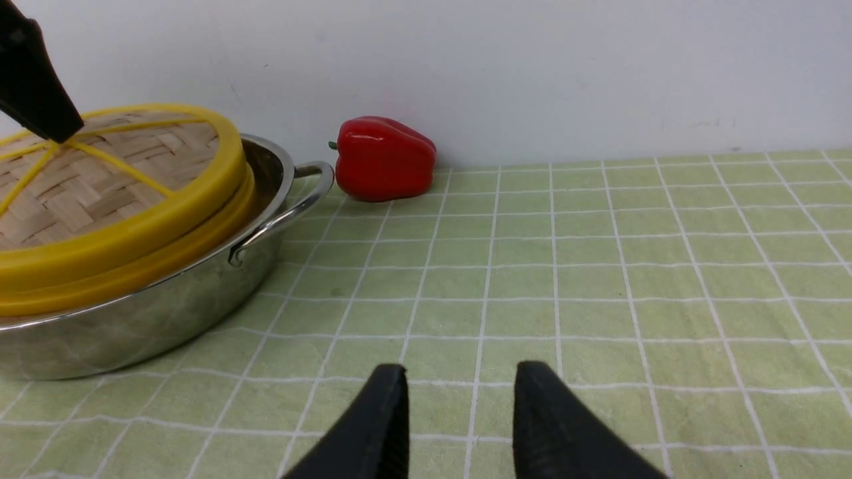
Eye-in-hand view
Query: how wide would u say the pepper located at (383, 160) is
[cm]
Result: 7.9 centimetres
Query: What's the camera depth reading for the pot located at (166, 313), in cm?
Result: 31.5 centimetres
Query: So how far is the pepper located at (383, 160) from the pot located at (166, 313), in cm?
Result: 20.1 centimetres
Query: Give me the range from the camera to the pepper located at (383, 160). [cm]
Result: 45.6 centimetres
